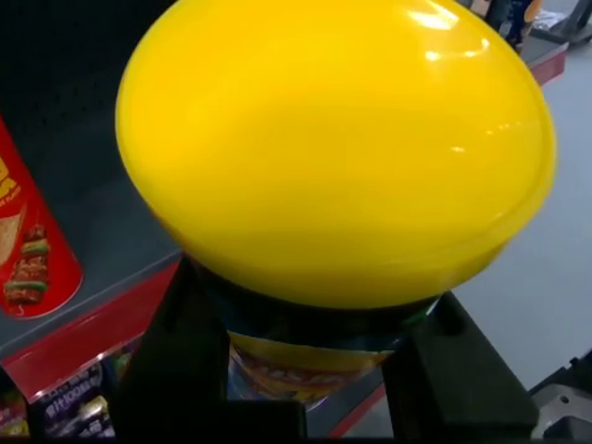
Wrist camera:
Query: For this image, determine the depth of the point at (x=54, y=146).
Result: Roughly 46.1 centimeters
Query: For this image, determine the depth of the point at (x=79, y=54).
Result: Roughly 47.1 centimeters
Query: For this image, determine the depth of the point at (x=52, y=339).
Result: Roughly 28.0 centimeters
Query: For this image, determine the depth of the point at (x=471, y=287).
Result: Roughly 141.8 centimeters
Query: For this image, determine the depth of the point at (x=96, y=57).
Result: Roughly 48.7 centimeters
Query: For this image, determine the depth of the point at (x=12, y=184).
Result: Roughly 22.9 centimeters
